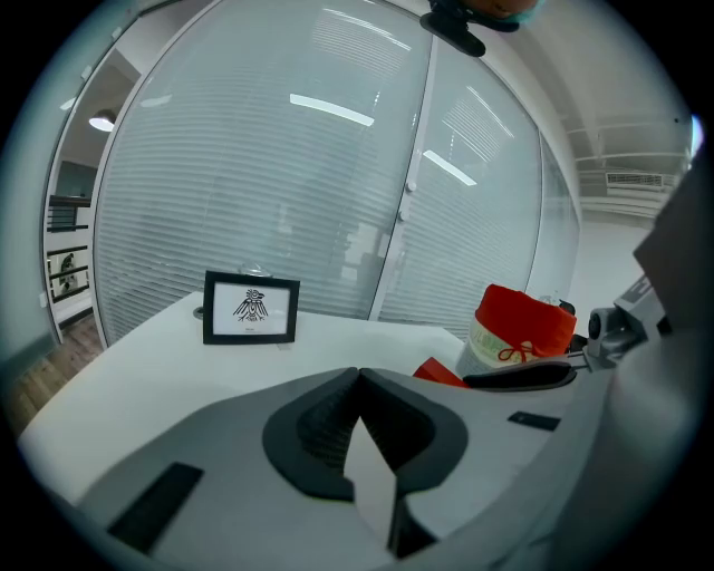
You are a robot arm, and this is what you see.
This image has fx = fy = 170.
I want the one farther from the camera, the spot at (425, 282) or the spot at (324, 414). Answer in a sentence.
Comparing the spot at (425, 282) with the spot at (324, 414), the object at greater depth is the spot at (425, 282).
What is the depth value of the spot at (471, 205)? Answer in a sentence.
The spot at (471, 205) lies at roughly 53.8 centimetres from the camera.
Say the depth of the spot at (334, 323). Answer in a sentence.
In camera coordinates, the spot at (334, 323) has a depth of 39.4 centimetres.
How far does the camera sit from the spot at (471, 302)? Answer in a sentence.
The depth of the spot at (471, 302) is 65.5 centimetres.
